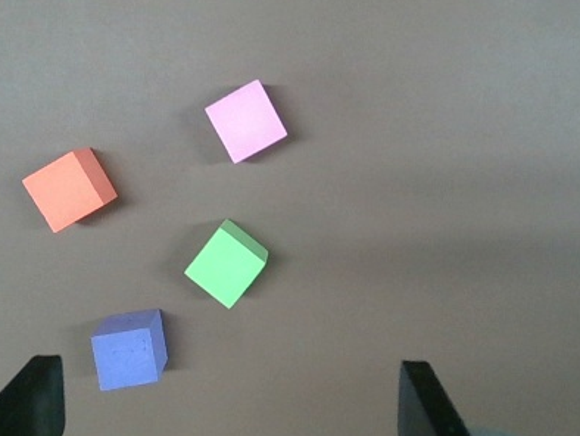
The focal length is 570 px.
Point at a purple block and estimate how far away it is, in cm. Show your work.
Position in the image: (127, 349)
Opposite edges: (123, 313), (136, 386)
Size in the image = sqrt((136 - 123)^2 + (386 - 313)^2) = 74 px
Actual size ≈ 7.8 cm
Depth = focal length * actual size / size in the image = 570 * 7.8 / 74 = 60.1 cm
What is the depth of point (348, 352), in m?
0.649
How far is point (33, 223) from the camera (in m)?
0.634
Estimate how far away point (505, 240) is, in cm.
63.7
